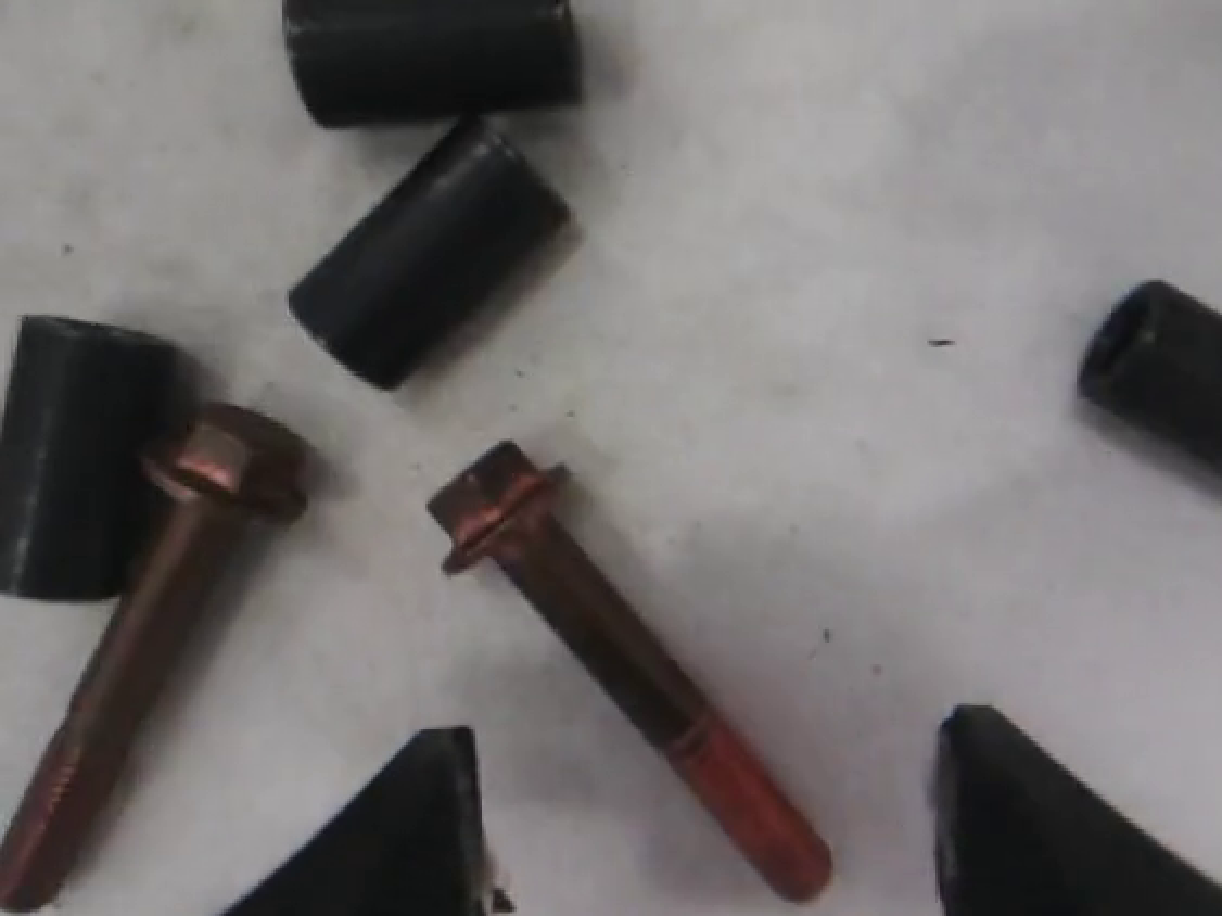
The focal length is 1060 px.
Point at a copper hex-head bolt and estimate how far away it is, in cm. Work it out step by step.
Position in the image: (493, 515)
Endpoints: (459, 476), (785, 794)
Apparent size = sqrt((785 - 459)**2 + (794 - 476)**2) = 455 px
Actual size ~ 6.2 cm
Depth = focal length * actual size / apparent size = 1060 * 6.2 / 455 = 14.4 cm
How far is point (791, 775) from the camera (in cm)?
15.4
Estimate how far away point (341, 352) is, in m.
0.137
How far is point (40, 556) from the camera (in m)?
0.137
